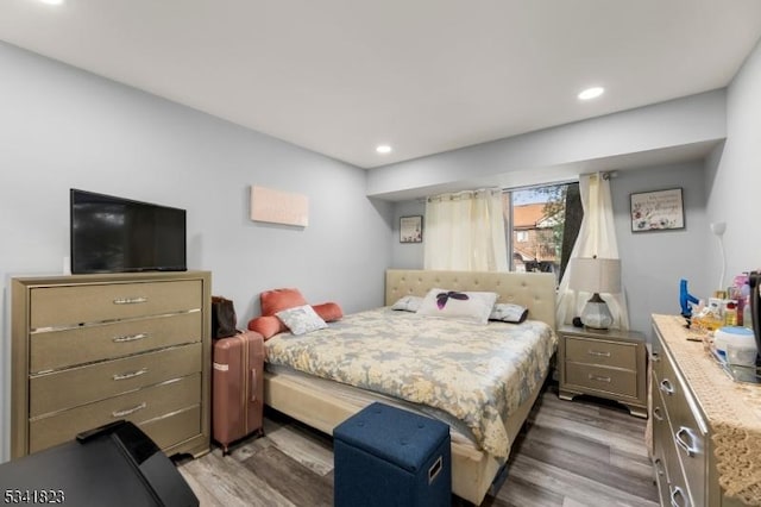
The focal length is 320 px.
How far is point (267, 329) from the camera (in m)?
2.697
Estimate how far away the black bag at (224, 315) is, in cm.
230.3
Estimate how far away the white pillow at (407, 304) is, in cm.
391.1
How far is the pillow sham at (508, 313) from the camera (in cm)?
323.6
